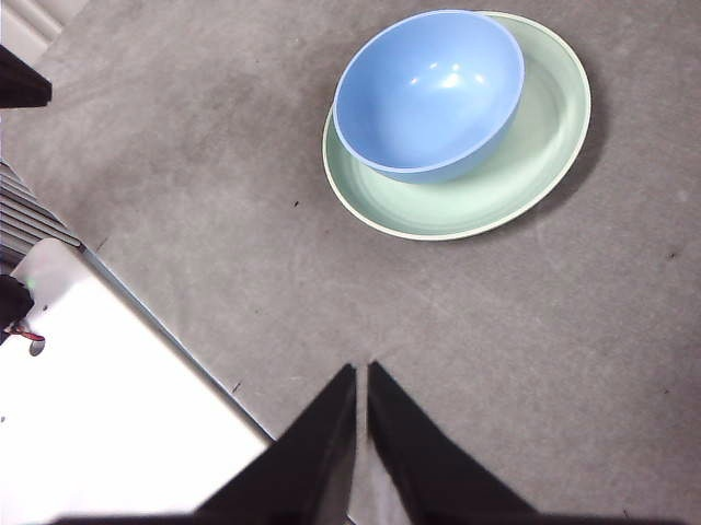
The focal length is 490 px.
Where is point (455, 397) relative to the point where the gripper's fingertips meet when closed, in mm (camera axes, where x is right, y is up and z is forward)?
(61, -59, 198)

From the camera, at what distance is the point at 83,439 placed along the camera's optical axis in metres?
0.408

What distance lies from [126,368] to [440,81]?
353 mm

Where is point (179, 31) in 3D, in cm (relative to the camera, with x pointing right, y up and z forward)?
(-20.6, 26.3, 56.7)

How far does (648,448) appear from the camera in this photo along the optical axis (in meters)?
0.276

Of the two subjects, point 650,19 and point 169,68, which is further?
point 169,68

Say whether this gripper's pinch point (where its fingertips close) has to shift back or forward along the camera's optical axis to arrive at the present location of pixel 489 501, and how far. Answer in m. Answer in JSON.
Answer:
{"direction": "back", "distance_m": 0.055}

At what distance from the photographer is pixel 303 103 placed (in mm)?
461

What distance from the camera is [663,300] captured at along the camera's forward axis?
0.984 feet

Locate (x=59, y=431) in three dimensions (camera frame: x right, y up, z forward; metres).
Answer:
(-0.253, -0.145, 0.419)

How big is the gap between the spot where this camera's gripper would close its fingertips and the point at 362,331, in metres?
0.238

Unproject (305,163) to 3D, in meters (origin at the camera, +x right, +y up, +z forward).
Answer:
(-0.048, 0.086, 0.435)

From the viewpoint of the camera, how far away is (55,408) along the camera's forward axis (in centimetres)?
43.0

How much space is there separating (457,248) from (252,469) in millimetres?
298

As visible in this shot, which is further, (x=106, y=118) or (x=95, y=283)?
(x=106, y=118)

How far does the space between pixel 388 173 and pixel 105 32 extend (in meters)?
0.489

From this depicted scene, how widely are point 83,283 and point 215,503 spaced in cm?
47.3

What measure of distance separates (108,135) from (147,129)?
53mm

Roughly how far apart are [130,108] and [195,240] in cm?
20.7

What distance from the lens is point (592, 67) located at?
373 mm

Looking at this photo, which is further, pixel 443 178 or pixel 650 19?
pixel 650 19

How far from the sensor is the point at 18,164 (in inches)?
22.91

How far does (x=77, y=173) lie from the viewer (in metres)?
0.537

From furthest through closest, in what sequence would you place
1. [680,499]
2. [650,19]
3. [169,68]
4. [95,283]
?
1. [169,68]
2. [95,283]
3. [650,19]
4. [680,499]

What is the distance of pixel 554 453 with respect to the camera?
29.1 centimetres

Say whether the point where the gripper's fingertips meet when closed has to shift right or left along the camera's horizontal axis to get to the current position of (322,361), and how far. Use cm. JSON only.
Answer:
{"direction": "left", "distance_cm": 2.8}

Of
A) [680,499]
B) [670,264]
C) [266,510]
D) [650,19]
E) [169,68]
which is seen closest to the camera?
[266,510]
